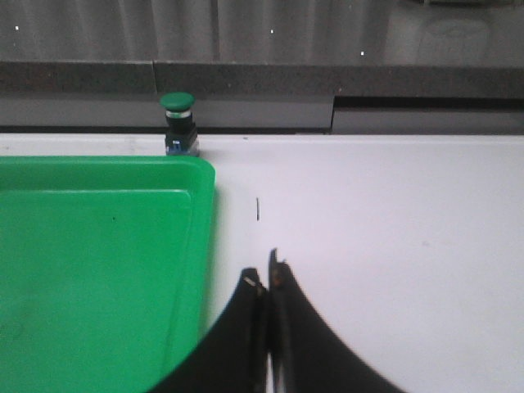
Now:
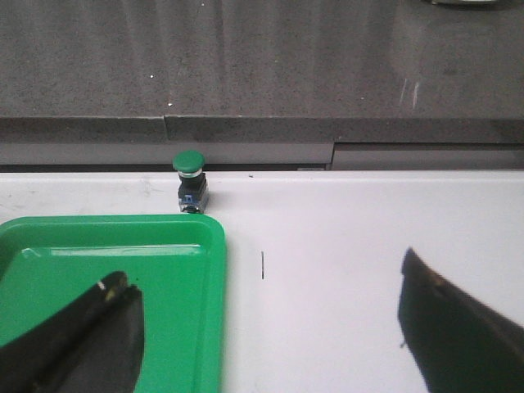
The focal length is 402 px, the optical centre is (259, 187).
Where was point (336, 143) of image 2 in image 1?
[335, 100]
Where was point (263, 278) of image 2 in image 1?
[258, 220]
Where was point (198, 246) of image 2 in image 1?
[184, 191]
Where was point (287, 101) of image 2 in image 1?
[284, 54]
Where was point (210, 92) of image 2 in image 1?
[203, 48]
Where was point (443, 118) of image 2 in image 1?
[448, 67]
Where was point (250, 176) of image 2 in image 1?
[245, 138]
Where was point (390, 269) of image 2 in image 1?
[401, 212]
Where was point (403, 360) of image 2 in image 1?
[423, 293]
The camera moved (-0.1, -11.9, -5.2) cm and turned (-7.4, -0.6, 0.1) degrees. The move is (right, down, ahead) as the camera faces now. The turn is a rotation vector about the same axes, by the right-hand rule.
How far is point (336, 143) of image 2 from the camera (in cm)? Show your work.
Match in image 1: (335, 100)
Lens distortion: small
Corrected for the turn = (335, 100) rotated by (7.4, 0.6, -0.1) degrees = (342, 43)
Shift in y = 43 - 143 = -100 px
Pixels from centre = 43 - 187 = -144 px
Depth = (focal length * move down - pixels from centre * move ahead) / shift = (402 * (-11.9) - (-144) * (-5.2)) / (-100) = (-4783.8 - 748.8) / (-100) = -5532.6 / (-100) = 55.3 cm
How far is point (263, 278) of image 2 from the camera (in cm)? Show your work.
Match in image 1: (258, 220)
Lens distortion: small
Corrected for the turn = (258, 220) rotated by (7.4, 0.6, -0.1) degrees = (262, 168)
Shift in y = 168 - 278 = -110 px
Pixels from centre = 168 - 187 = -19 px
Depth = (focal length * move down - pixels from centre * move ahead) / shift = (402 * (-11.9) - (-19) * (-5.2)) / (-110) = (-4783.8 - 98.8) / (-110) = -4882.6 / (-110) = 44.4 cm
